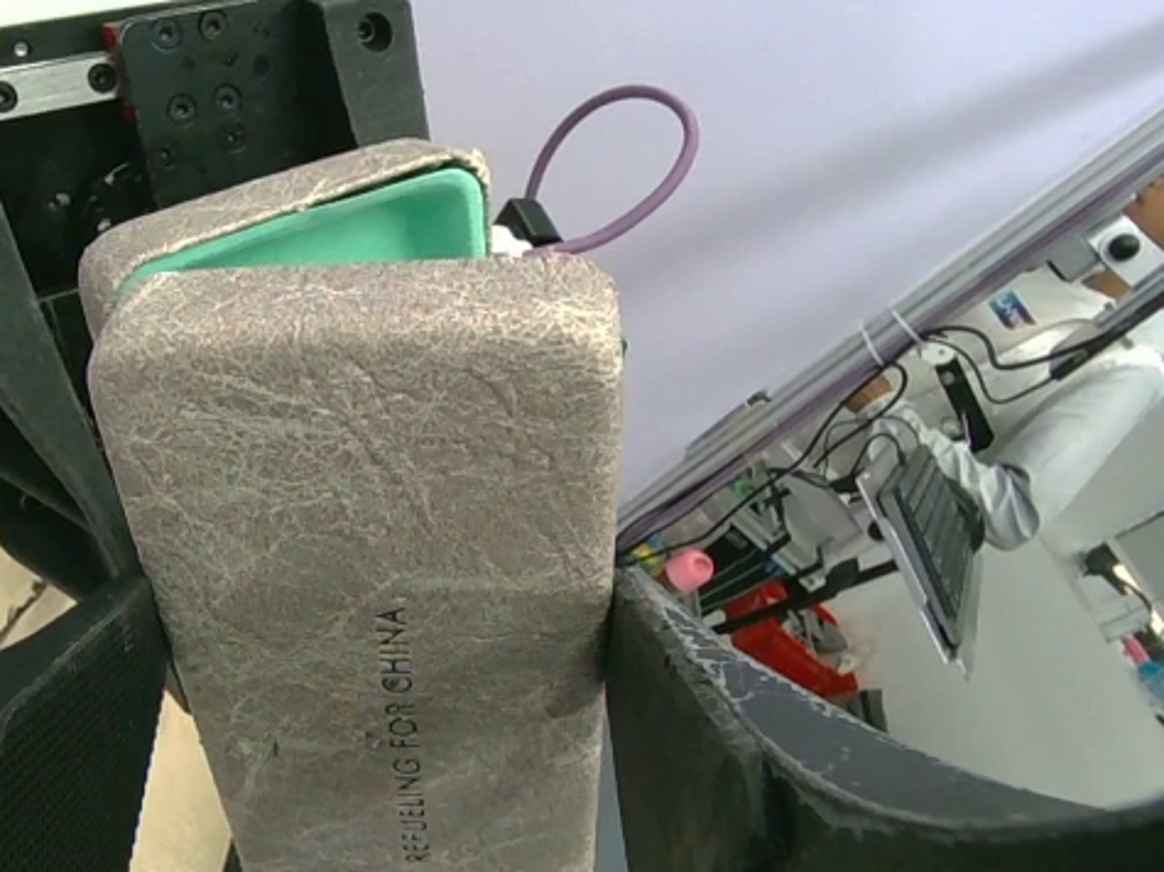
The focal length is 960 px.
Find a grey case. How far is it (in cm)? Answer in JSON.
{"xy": [366, 454], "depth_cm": 11.5}
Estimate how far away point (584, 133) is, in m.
0.83
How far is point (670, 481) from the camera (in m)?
1.02
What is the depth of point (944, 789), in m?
0.07
